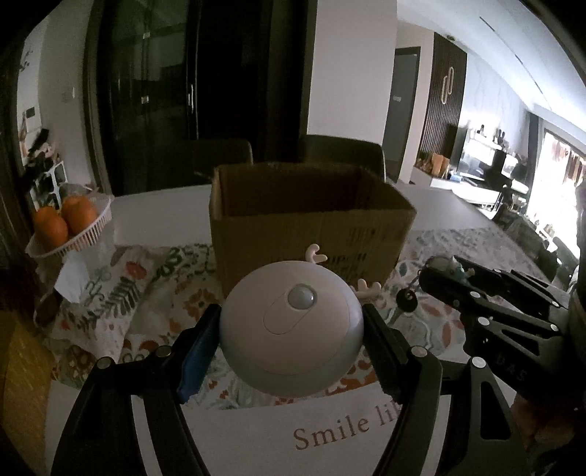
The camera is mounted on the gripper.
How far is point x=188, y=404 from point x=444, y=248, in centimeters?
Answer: Looks like 55.8 centimeters.
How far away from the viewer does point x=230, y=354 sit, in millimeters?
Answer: 91 millimeters, roughly.
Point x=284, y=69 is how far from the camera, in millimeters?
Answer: The camera is 1193 millimeters from point x=284, y=69.
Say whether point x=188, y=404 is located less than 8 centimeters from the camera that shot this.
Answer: No.
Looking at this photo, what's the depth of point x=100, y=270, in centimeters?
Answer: 22.3 centimeters from the camera.
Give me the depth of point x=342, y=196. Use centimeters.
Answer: Estimated at 36.3 centimeters.
